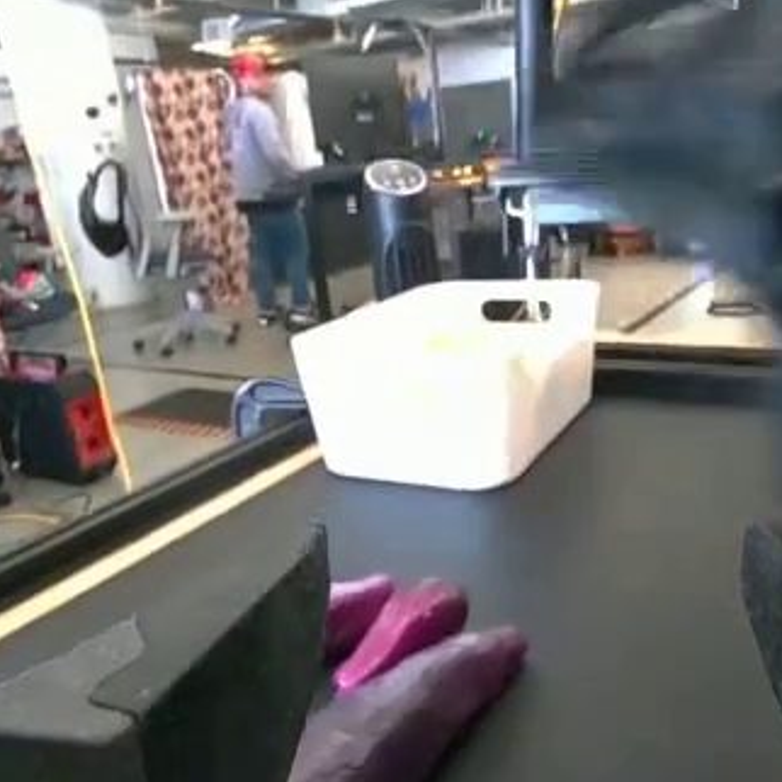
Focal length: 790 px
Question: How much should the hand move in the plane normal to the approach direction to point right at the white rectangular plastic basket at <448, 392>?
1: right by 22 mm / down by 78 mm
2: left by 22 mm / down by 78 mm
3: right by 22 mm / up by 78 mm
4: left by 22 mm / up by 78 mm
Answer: 2: left by 22 mm / down by 78 mm

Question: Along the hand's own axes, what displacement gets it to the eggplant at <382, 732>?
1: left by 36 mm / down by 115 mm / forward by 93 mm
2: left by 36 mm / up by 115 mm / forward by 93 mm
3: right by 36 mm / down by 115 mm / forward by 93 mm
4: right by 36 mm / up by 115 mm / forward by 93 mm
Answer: 1: left by 36 mm / down by 115 mm / forward by 93 mm

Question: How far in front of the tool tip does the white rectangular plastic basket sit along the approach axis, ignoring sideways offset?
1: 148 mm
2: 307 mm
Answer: 2: 307 mm

